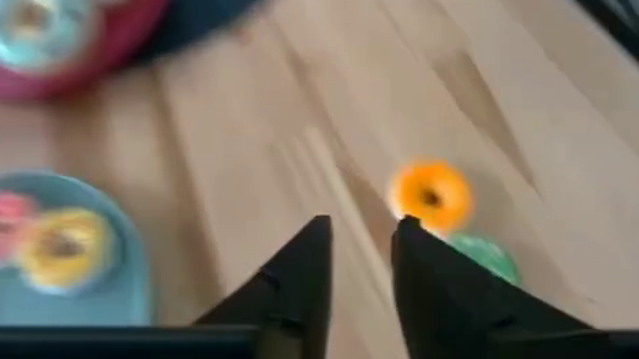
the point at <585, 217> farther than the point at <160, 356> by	0.222 m
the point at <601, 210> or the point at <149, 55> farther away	the point at <149, 55>
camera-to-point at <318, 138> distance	0.295 m
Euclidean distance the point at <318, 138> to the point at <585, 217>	0.169 m
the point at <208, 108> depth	0.313 m
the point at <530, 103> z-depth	0.297 m
